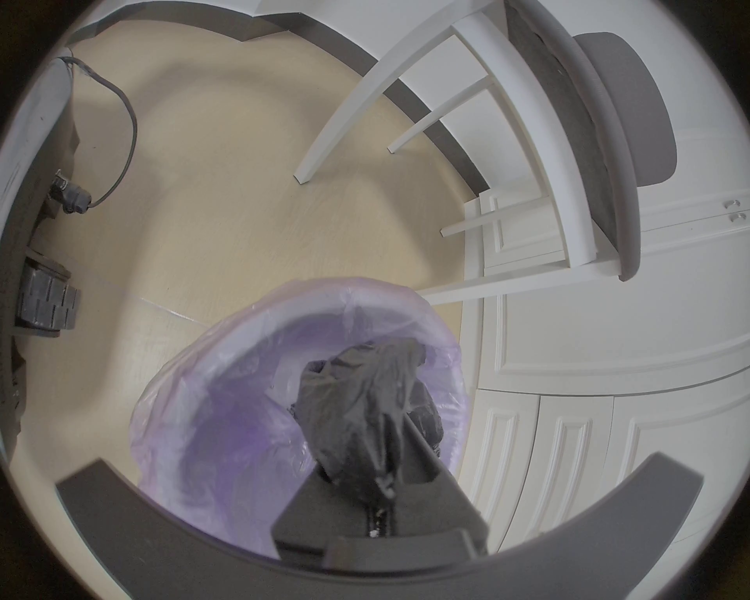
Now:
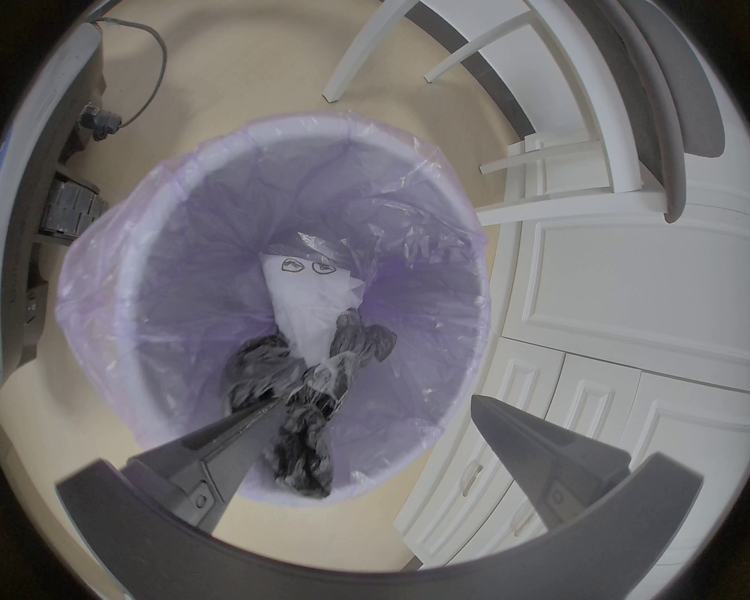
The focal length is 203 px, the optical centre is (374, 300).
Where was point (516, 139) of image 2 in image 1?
[471, 196]
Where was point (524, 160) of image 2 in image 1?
[480, 222]
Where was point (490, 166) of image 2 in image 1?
[450, 230]
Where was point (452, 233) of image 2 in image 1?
[434, 350]
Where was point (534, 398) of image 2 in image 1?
[517, 441]
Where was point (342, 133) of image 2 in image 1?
[336, 306]
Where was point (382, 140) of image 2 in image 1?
[371, 300]
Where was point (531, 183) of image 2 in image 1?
[489, 241]
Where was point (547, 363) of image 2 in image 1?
[525, 407]
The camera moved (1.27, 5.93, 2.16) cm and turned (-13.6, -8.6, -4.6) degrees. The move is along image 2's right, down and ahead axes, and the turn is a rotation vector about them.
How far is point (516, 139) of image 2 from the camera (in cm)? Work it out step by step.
Match in image 1: (471, 196)
Lens distortion: too large to triangulate
Estimated depth ~ 68.9 cm
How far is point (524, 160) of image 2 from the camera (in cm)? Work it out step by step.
Match in image 1: (480, 222)
Lens distortion: too large to triangulate
Estimated depth ~ 40.8 cm
